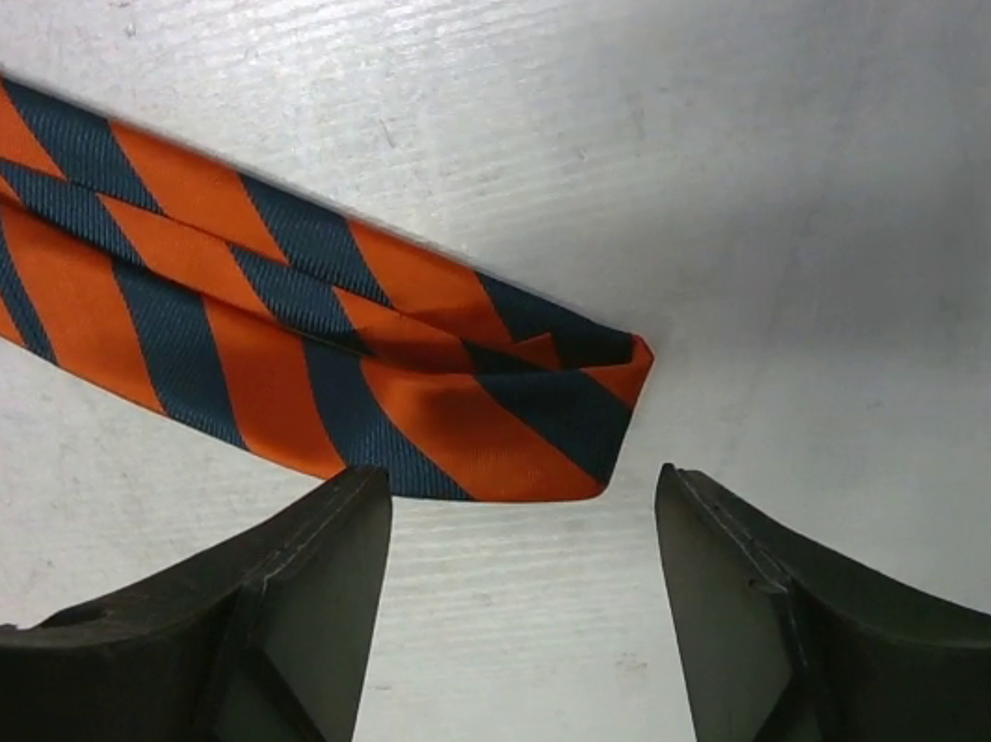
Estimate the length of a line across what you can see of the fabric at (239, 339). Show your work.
True span ≈ 6.6 cm
Opposite edges: (203, 430), (298, 198)
Span in pixels = √((298 - 203)² + (430 - 198)²) = 251 px
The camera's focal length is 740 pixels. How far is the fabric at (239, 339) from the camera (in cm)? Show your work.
Distance = focal length × true span / span in pixels = 740 × 6.6 / 251 = 19.5 cm
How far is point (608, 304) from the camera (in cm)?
18.7
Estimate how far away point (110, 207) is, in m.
0.186
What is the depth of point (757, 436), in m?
0.199
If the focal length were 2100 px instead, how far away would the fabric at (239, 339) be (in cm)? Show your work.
Distance = focal length × true span / span in pixels = 2100 × 6.6 / 251 = 55.2 cm
